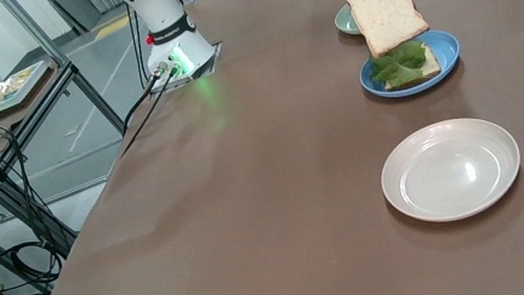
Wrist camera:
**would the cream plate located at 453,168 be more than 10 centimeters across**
yes

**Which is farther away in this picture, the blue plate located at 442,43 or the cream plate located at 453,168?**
The more distant is the blue plate.

